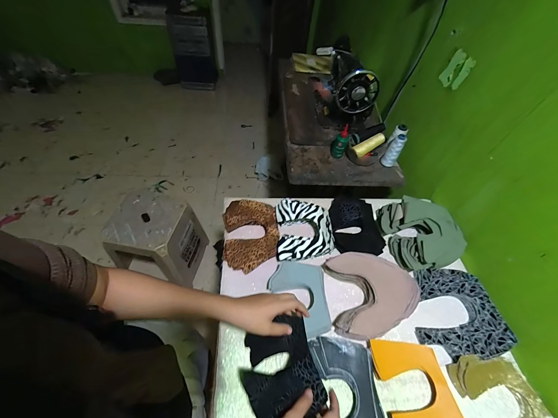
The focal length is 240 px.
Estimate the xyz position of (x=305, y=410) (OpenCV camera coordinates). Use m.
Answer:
(0.038, 0.293, 0.351)

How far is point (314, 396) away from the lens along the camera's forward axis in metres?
0.38

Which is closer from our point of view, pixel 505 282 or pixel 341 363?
pixel 341 363

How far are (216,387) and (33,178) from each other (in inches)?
75.72

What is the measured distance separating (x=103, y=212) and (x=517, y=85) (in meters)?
1.88

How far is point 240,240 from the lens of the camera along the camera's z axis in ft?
1.93

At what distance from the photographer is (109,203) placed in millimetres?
1497

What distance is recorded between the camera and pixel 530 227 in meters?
0.47

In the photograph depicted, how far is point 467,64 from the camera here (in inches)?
23.87

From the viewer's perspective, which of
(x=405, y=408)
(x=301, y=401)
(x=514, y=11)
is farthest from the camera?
(x=514, y=11)

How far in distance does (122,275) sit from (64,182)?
169.5 cm

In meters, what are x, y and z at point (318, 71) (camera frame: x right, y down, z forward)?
(0.181, -0.631, 1.105)

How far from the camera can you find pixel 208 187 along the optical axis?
1623mm

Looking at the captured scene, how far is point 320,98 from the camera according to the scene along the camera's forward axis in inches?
39.08

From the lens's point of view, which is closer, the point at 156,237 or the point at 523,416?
the point at 523,416

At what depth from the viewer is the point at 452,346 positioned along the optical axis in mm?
486

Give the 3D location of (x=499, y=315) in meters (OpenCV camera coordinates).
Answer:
(0.474, 0.229, 0.517)

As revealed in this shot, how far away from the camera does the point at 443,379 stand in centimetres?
43.9

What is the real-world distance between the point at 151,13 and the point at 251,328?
2.64 meters

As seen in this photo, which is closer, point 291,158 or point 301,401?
point 301,401

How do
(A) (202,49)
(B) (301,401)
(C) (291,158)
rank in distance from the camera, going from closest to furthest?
(B) (301,401) < (C) (291,158) < (A) (202,49)

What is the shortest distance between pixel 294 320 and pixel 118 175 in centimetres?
166.6

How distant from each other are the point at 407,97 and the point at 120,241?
117.2cm
